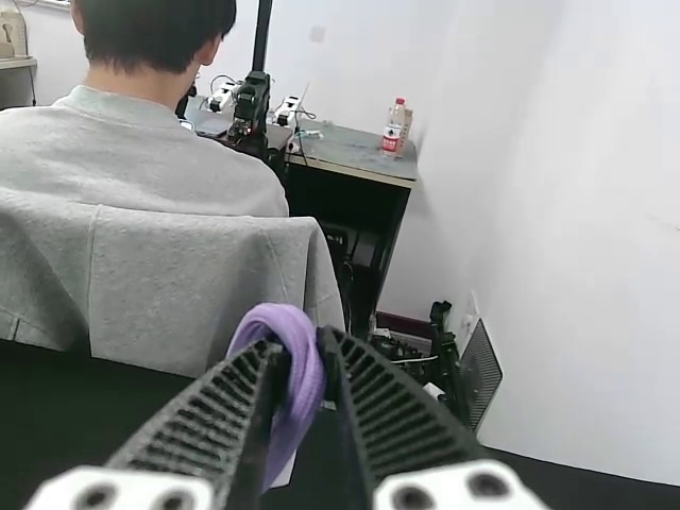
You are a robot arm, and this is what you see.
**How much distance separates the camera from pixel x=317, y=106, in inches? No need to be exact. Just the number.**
87

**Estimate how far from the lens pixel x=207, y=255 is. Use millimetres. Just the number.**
581

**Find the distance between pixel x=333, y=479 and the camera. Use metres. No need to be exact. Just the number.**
0.48

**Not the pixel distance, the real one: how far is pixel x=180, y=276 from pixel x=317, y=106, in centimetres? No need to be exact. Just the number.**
176

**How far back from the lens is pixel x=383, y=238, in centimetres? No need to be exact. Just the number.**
216

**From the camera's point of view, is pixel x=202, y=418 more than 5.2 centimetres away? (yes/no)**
yes

